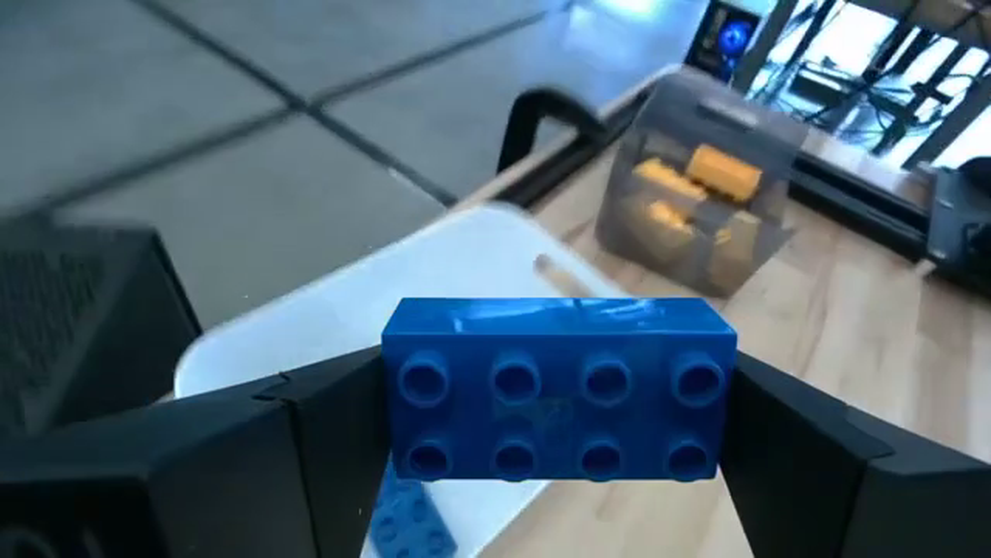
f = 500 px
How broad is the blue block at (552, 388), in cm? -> I'd put it at 3.5 centimetres.
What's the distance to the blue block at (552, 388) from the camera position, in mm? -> 94 millimetres.
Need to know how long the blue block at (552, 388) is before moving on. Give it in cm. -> It's 6.2 centimetres long.
